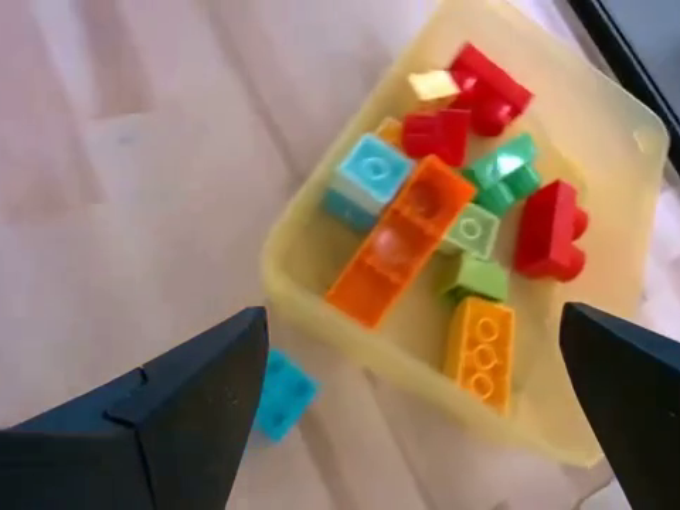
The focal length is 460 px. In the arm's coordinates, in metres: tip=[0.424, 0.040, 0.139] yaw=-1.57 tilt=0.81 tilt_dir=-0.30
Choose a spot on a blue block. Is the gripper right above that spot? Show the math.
Blue block: pixel (281, 393)
Where the gripper would land: (317, 396)
Offset right in the image ≈ -0.020 m
Offset up in the image ≈ -0.002 m
Image right, in the arm's axes = (cos(yaw), sin(yaw)) = (cos(-1.57), sin(-1.57)) = (0.001, -1.000)
Image up, in the arm's axes = (-sin(yaw), cos(yaw)) = (1.000, 0.001)
Move = offset right * image right + offset up * image up = -0.020 * (0.001, -1.000) + (-0.002) * (1.000, 0.001) = (-0.002, 0.020) m
Target = tip + move = (0.424, 0.040) + (-0.002, 0.020) = (0.422, 0.060) m
Distance to move = sqrt((-0.002)^2 + 0.020^2) = 0.02010 m
Lined up (within 0.02 m)? 0.02010 >= 0.02, so no
